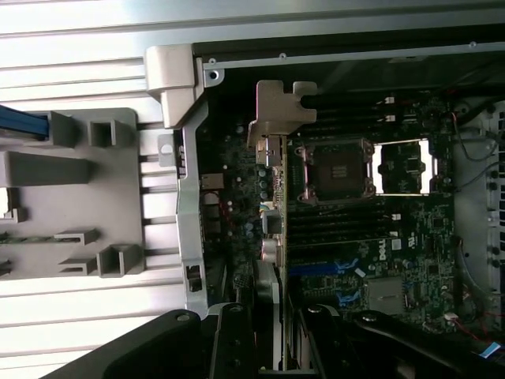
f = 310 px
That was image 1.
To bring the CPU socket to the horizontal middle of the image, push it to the left.
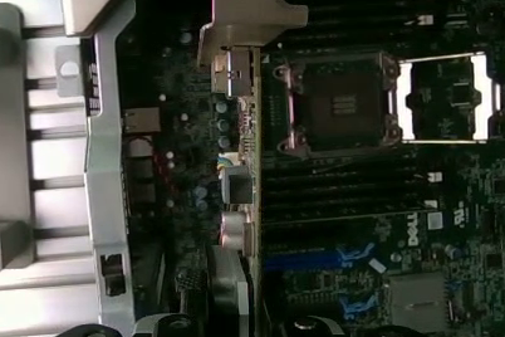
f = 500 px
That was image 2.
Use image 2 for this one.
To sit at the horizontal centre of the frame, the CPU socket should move left.
